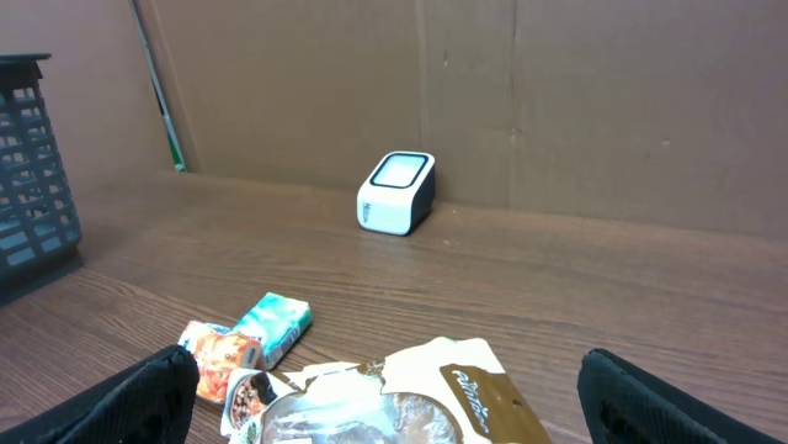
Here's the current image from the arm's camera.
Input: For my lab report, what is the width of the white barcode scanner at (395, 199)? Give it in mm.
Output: 118 millimeters
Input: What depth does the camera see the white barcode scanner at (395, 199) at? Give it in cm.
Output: 55.9 centimeters
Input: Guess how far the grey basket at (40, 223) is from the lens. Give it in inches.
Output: 19.6 inches
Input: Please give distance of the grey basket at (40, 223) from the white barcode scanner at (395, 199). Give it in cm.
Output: 45.4 centimeters
